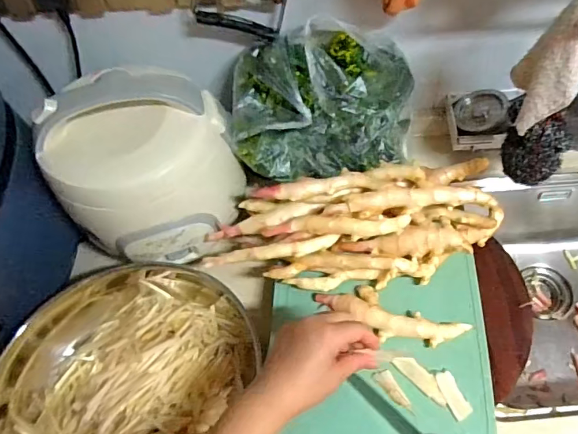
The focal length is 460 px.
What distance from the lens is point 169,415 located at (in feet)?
1.78

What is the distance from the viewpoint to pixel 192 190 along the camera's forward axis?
617mm

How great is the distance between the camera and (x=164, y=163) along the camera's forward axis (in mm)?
590

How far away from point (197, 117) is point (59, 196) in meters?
0.19

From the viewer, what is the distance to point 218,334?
0.62 metres

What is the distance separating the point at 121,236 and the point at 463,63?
1.880 feet

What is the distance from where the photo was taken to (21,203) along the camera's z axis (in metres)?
0.61

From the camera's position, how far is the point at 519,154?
558 mm

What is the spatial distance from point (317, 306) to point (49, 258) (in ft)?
1.20

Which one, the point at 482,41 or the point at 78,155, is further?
the point at 482,41

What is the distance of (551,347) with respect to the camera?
746 millimetres

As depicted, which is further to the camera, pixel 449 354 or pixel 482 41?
pixel 482 41

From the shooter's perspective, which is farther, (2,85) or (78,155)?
(2,85)

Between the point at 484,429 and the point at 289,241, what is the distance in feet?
1.07

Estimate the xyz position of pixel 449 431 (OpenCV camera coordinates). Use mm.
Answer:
(184, 246, 482)

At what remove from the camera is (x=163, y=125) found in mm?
579

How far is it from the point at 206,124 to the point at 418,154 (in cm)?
36.4

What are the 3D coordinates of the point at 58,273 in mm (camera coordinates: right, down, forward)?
(-312, 82, 690)

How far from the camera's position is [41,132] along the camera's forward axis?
0.57 meters

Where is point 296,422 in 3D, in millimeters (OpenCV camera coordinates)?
(11, 236, 510)

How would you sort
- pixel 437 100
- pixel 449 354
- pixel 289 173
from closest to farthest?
pixel 449 354, pixel 289 173, pixel 437 100

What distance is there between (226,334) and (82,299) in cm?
20.7

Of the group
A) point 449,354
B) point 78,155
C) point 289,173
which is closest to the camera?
point 449,354
